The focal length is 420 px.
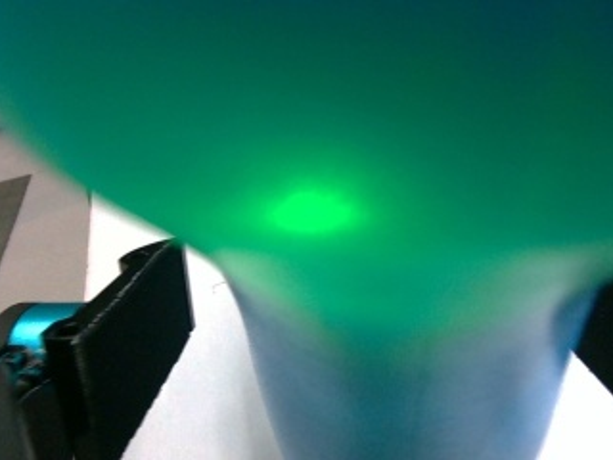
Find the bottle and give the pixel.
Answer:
[353, 192]

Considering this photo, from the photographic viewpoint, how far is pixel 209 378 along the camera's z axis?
0.16 metres

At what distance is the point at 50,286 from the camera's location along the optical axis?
1.28 metres

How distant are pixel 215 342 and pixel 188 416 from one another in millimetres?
29

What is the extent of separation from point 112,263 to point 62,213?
60.42 inches

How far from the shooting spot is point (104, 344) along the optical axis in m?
0.07

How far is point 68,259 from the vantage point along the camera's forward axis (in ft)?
4.45

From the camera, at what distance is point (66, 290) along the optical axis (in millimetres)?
1259

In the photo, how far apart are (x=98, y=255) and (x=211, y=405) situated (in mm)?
108

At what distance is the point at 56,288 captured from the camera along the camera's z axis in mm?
1274

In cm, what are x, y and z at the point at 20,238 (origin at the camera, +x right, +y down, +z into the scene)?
(-98.2, 3.0, 146.5)

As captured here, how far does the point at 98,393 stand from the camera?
68 mm

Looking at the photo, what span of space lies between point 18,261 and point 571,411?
1617 millimetres

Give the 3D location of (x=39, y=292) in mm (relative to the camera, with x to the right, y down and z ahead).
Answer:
(-797, 186, 1273)

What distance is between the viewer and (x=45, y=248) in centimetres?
140.9
